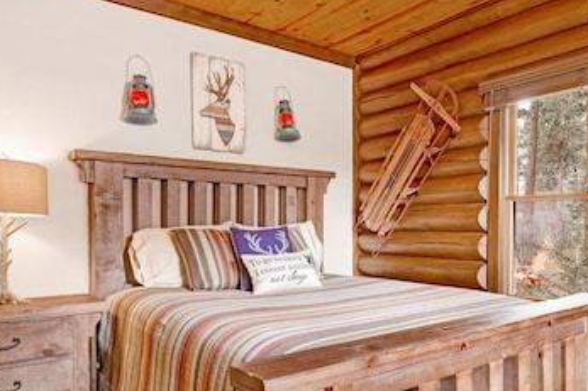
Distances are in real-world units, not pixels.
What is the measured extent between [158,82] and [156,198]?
777 mm

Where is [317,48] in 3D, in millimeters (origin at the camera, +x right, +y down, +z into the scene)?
(227, -1210, 4250)

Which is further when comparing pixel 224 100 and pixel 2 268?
pixel 224 100

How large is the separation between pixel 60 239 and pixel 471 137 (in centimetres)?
266

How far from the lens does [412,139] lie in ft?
11.9

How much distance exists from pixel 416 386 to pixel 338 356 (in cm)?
31

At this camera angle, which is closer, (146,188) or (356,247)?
(146,188)

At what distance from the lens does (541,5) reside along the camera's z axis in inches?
114

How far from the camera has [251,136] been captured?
3871 millimetres

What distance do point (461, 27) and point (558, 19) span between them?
735 millimetres

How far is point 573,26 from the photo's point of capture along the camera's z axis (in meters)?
2.71

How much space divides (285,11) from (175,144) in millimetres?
1207

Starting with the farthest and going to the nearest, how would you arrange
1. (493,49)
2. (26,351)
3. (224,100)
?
(224,100)
(493,49)
(26,351)

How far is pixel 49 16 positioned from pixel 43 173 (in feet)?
3.32

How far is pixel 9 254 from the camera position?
289 centimetres

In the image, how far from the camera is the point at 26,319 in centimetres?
252

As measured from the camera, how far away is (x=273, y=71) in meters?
4.02

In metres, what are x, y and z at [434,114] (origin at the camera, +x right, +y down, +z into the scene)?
(1.02, -0.58, 3.50)

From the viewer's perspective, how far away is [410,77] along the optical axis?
151 inches

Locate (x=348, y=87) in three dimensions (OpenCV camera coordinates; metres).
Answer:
(0.51, -0.95, 4.45)

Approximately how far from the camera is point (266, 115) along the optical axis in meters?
3.96

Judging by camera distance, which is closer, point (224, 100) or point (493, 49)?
point (493, 49)

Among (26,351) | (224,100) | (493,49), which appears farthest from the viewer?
(224,100)
